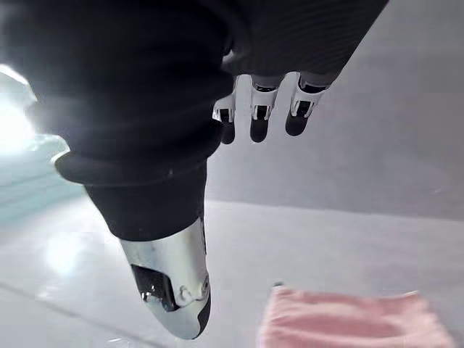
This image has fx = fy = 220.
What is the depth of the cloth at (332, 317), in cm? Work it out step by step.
Actual span ≈ 40.3 cm
Endpoints: (264, 317), (436, 317)
Span in pixels = 436 − 264 = 172 px
Depth = focal length × actual span / span in pixels = 220 × 40.3 / 172 = 51.5 cm
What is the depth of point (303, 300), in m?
0.58
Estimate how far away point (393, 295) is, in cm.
56.6
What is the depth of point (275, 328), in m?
0.52
